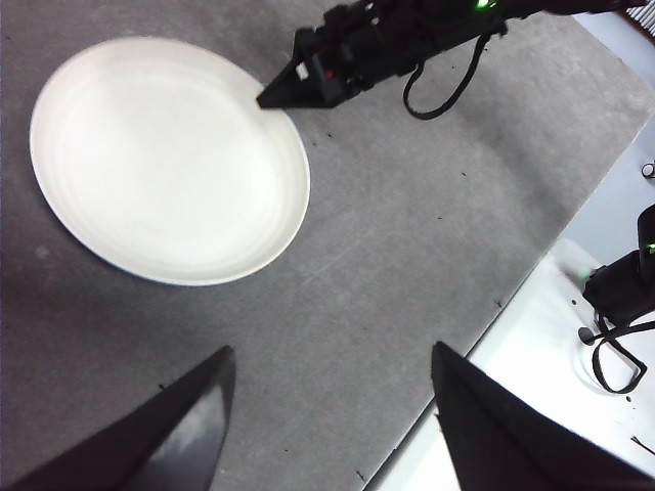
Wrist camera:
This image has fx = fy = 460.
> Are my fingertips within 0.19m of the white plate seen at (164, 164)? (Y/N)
N
